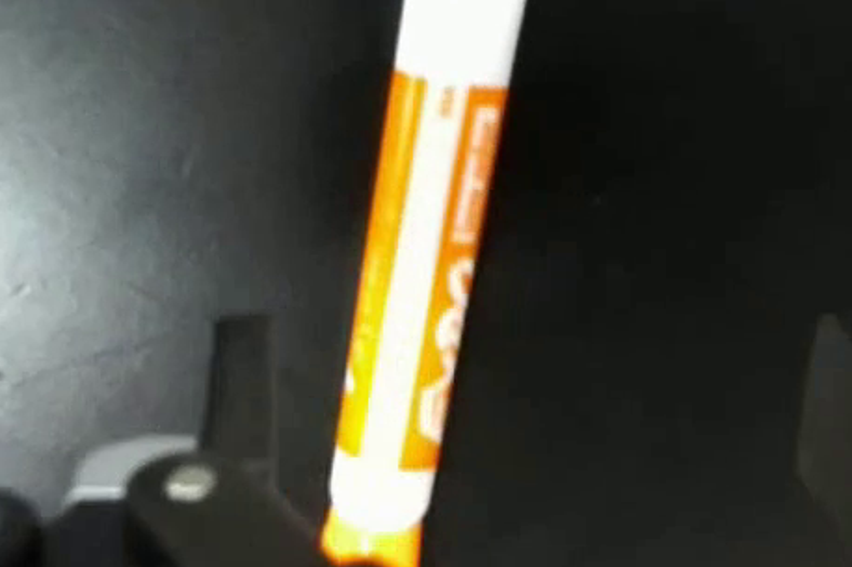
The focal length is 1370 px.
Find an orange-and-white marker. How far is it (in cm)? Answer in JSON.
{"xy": [419, 255], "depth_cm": 21.8}
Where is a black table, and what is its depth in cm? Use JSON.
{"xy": [728, 30], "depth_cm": 22.1}
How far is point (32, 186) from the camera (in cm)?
22.7
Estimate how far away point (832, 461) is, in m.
0.160
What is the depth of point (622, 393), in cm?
23.4
